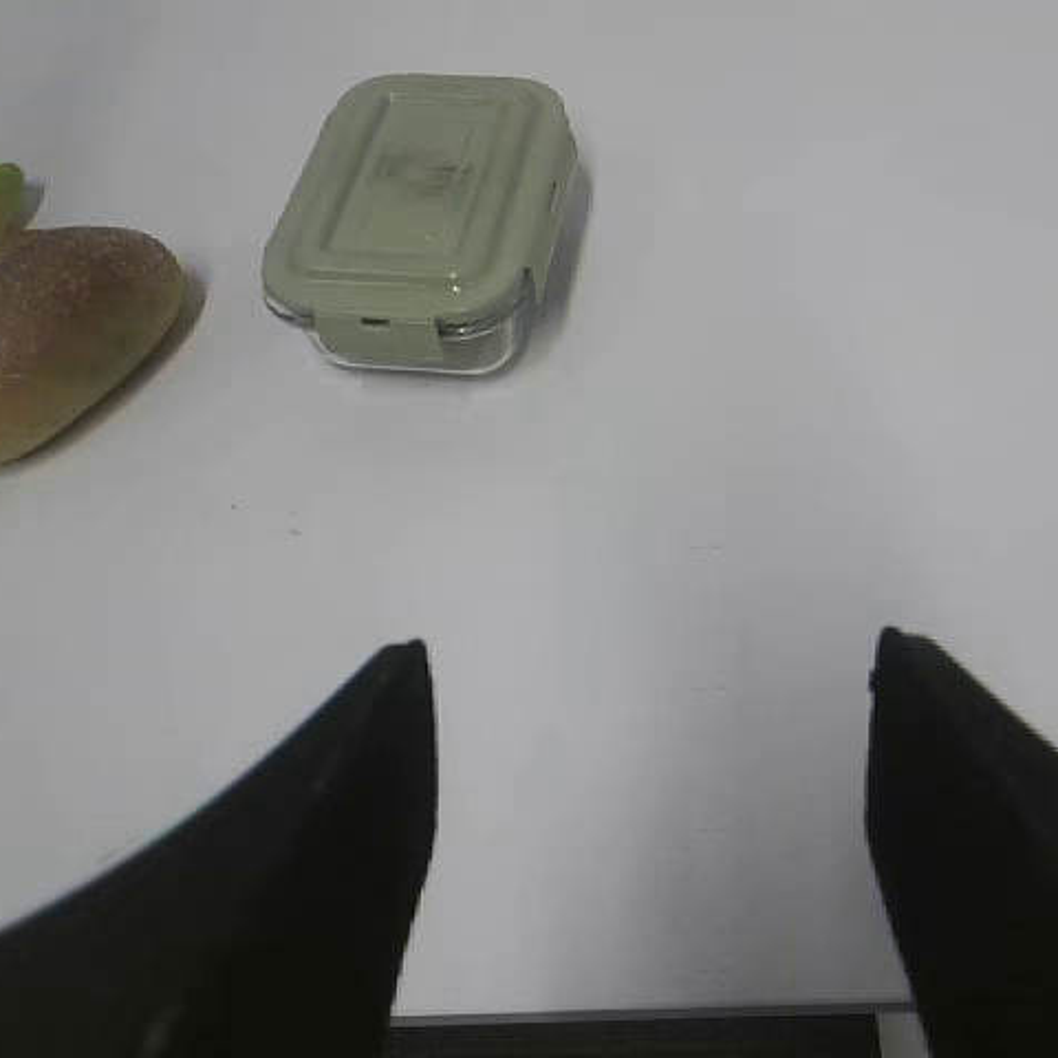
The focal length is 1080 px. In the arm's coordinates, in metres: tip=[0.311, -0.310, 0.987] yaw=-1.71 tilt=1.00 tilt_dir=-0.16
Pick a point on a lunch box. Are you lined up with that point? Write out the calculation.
Lunch box: pixel (417, 217)
Spot straight below the gripper: (607, 1011)
Error right in the image ~ -0.076 m
Error up in the image ~ 0.272 m
Image right, in the arm's axes = (cos(yaw), sin(yaw)) = (cos(-1.71), sin(-1.71)) = (-0.139, -0.990)
Image up, in the arm's axes = (-sin(yaw), cos(yaw)) = (0.990, -0.139)
Move = error right * image right + error up * image up = -0.076 * (-0.139, -0.990) + 0.272 * (0.990, -0.139) = (0.280, 0.037) m
Goal = tip + move = (0.311, -0.310) + (0.280, 0.037) = (0.591, -0.273) m
Distance to move = sqrt(0.280**2 + 0.037**2) = 0.282 m
Lined up (within 0.02 m)? 0.282 >= 0.02, so no
